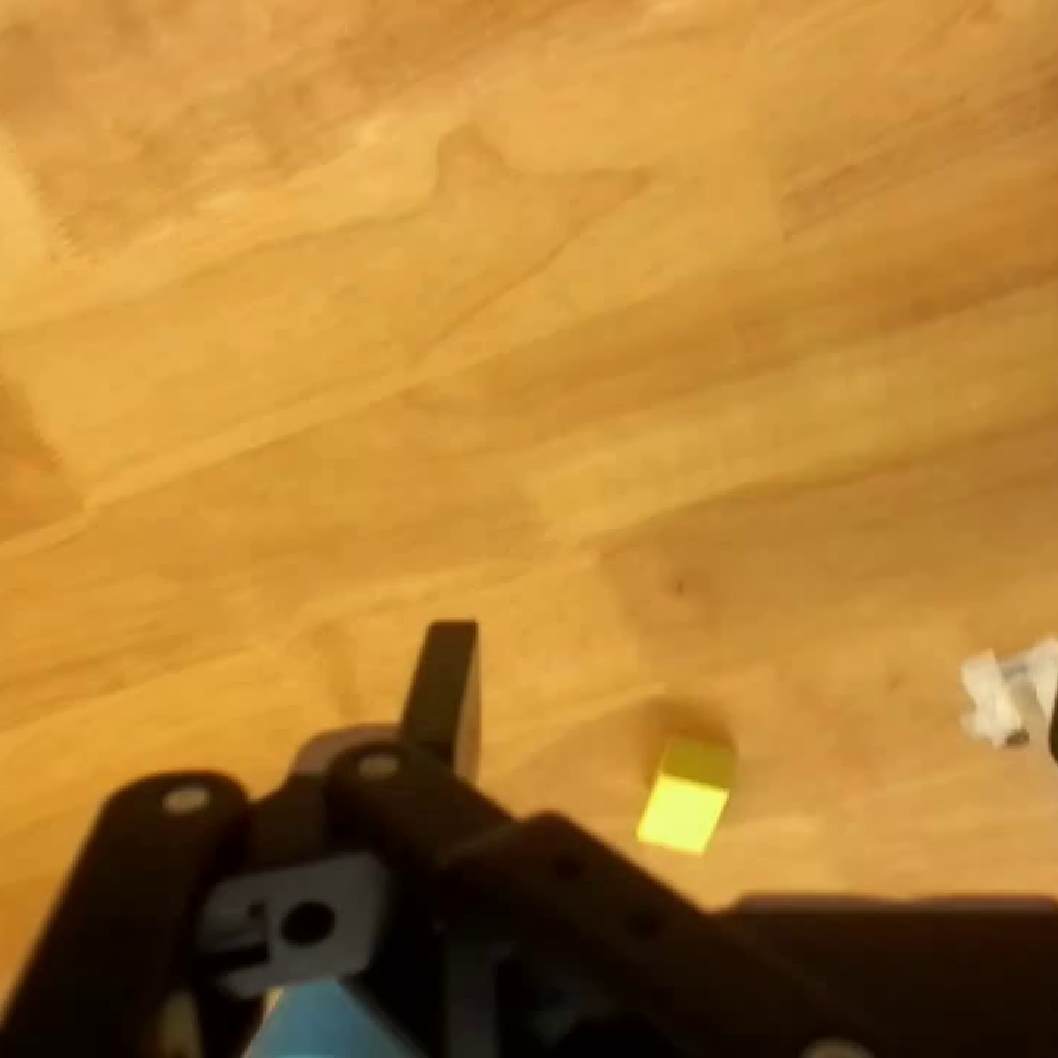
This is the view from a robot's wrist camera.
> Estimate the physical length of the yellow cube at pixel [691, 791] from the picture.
4.4 centimeters
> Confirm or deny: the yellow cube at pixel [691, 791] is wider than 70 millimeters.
no
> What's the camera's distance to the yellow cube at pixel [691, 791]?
41.8 centimeters
